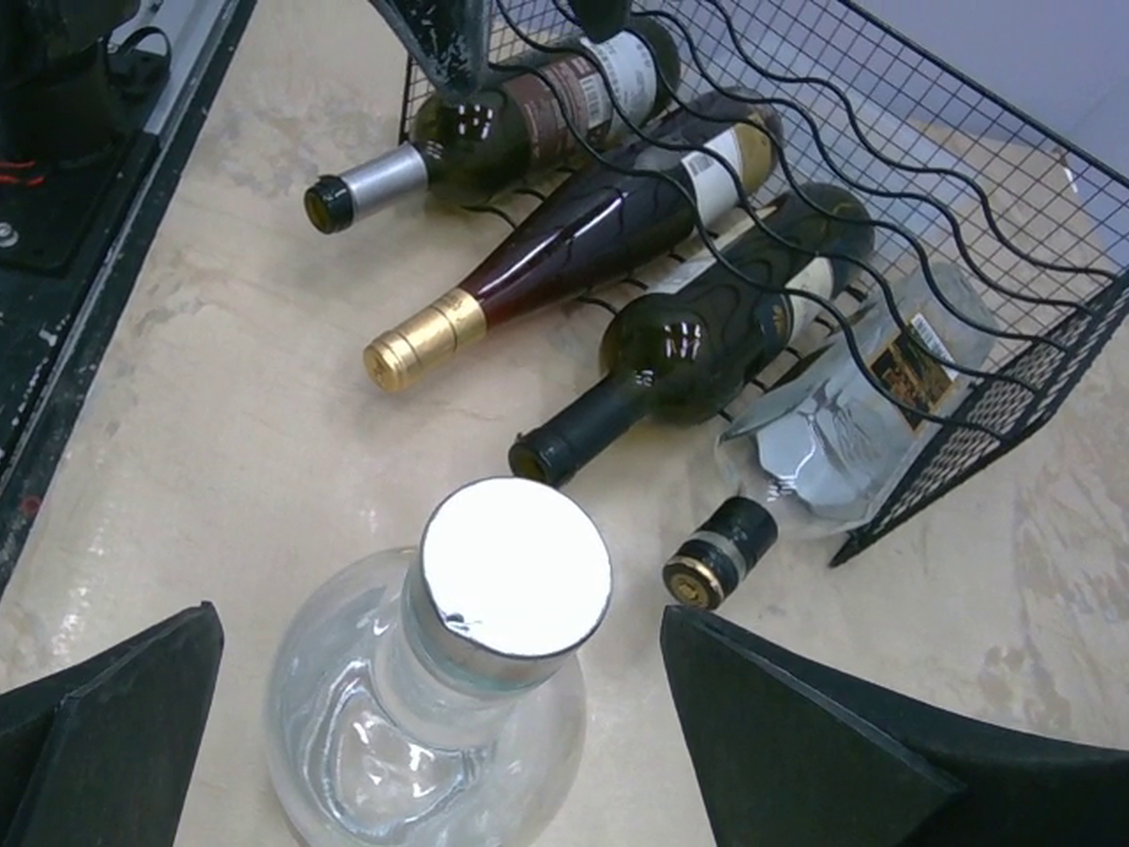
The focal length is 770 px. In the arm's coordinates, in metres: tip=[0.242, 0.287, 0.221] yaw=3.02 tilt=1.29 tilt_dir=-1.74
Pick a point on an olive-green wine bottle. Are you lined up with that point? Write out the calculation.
Olive-green wine bottle: at (487, 140)
Going straight down, the gripper lands at: (440, 621)
Error right in the picture ≈ 0.053 m
Error up in the picture ≈ 0.334 m
Picture right, in the arm's axes = (cos(yaw), sin(yaw)) = (cos(3.02), sin(3.02)) = (-0.993, 0.121)
Picture up, in the arm's axes = (-sin(yaw), cos(yaw)) = (-0.121, -0.993)
Move = error right * picture right + error up * picture up = 0.053 * (-0.993, 0.121) + 0.334 * (-0.121, -0.993) = (-0.093, -0.325) m
New position = tip + move = (0.242, 0.287) + (-0.093, -0.325) = (0.149, -0.038) m
Distance to move = sqrt((-0.093)^2 + (-0.325)^2) = 0.338 m
Lined up (within 0.02 m)? 0.338 >= 0.02, so no
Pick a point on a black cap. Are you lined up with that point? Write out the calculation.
Black cap: at (327, 198)
Going straight down, the gripper lands at: (440, 621)
Error right in the picture ≈ -0.036 m
Error up in the picture ≈ 0.276 m
Picture right, in the arm's axes = (cos(yaw), sin(yaw)) = (cos(3.02), sin(3.02)) = (-0.993, 0.121)
Picture up, in the arm's axes = (-sin(yaw), cos(yaw)) = (-0.121, -0.993)
Move = error right * picture right + error up * picture up = -0.036 * (-0.993, 0.121) + 0.276 * (-0.121, -0.993) = (0.002, -0.278) m
New position = tip + move = (0.242, 0.287) + (0.002, -0.278) = (0.244, 0.009) m
Distance to move = sqrt(0.002^2 + (-0.278)^2) = 0.278 m
Lined up (within 0.02 m)? 0.278 >= 0.02, so no
